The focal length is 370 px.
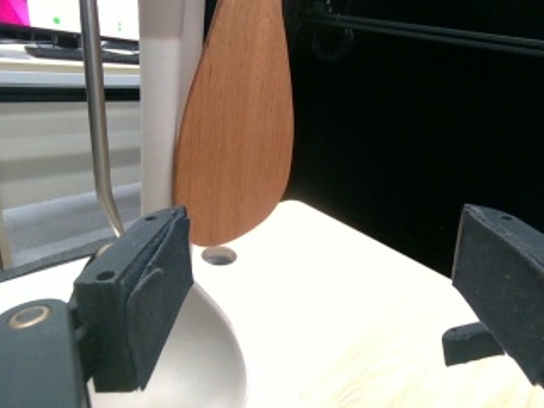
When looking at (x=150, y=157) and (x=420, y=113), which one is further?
(x=420, y=113)

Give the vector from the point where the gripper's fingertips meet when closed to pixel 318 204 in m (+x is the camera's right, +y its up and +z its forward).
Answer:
(0.185, 0.004, 1.443)

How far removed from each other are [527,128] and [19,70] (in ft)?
4.973

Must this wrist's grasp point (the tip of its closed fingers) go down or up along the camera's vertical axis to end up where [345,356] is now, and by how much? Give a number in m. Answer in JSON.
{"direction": "down", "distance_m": 0.153}

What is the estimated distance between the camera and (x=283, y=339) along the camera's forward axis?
0.396 metres

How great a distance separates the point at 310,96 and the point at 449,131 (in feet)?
1.861

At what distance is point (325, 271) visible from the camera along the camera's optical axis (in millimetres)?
523

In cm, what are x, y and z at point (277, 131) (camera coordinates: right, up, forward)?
(0.3, 3.5, 18.2)

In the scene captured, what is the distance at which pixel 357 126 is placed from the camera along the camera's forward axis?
1353mm

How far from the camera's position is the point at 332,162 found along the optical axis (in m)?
1.462

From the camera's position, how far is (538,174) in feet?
3.234

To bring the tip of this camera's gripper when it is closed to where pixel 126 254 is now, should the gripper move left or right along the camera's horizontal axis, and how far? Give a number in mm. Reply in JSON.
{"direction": "left", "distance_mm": 44}

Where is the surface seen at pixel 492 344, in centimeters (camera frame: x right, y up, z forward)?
(14.0, -8.9, 22.6)

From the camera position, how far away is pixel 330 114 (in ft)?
4.672

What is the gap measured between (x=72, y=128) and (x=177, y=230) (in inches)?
59.16

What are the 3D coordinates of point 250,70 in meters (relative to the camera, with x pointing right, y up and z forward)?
(-0.009, 0.055, 0.154)

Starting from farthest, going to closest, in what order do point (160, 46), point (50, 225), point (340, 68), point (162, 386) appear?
point (50, 225)
point (340, 68)
point (162, 386)
point (160, 46)

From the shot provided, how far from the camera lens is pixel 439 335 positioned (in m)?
0.430

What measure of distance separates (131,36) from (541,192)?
1.675 meters

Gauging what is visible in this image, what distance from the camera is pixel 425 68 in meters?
1.134

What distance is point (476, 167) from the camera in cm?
109.4

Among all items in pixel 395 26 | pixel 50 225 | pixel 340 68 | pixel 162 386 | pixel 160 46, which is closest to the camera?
pixel 160 46

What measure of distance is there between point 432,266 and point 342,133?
584mm

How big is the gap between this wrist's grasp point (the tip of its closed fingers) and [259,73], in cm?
8.0

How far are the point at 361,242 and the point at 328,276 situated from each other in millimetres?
127

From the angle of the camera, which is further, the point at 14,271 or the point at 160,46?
the point at 14,271

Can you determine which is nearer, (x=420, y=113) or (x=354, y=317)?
(x=354, y=317)
